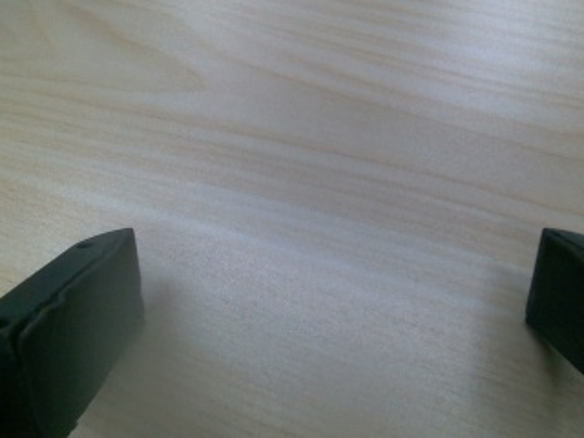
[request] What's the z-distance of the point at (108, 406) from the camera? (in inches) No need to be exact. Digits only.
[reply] 4
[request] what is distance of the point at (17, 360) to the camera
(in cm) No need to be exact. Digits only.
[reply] 5
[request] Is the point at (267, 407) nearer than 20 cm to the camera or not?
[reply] Yep
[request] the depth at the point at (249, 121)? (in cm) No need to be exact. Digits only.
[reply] 12
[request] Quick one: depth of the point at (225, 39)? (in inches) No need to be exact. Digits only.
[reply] 6
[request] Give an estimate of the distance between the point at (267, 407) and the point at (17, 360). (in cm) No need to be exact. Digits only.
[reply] 5
